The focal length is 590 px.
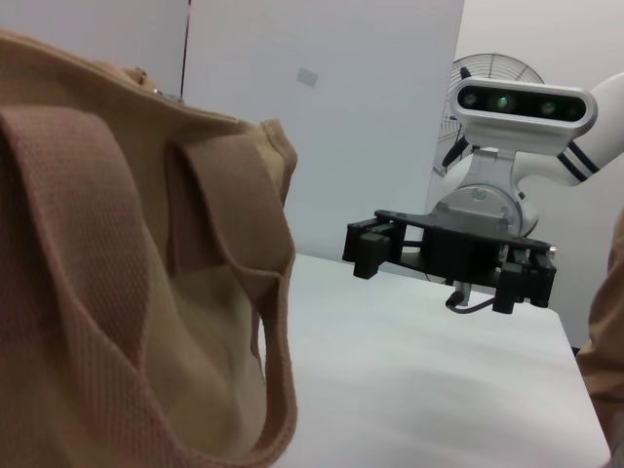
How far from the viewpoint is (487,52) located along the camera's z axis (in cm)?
215.7

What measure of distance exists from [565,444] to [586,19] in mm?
2034

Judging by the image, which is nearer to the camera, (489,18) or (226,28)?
(226,28)

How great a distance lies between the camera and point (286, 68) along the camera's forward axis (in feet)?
2.794

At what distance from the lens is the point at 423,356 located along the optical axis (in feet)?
1.878

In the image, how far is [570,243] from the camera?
2.302 metres

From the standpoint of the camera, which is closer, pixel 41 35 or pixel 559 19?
pixel 41 35

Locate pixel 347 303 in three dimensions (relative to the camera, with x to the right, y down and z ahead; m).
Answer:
(0.050, 0.079, 0.700)

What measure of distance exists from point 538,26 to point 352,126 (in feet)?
5.179

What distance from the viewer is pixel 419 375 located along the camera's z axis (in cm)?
52.6

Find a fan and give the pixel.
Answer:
(492,73)

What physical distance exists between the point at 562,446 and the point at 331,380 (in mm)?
176

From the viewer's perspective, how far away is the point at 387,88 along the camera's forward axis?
831 millimetres

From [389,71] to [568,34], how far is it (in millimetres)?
1583

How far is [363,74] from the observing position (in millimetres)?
833

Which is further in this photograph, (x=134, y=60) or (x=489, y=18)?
(x=489, y=18)

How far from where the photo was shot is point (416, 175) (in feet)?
2.797

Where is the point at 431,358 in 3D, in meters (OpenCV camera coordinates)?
(0.120, 0.117, 0.570)
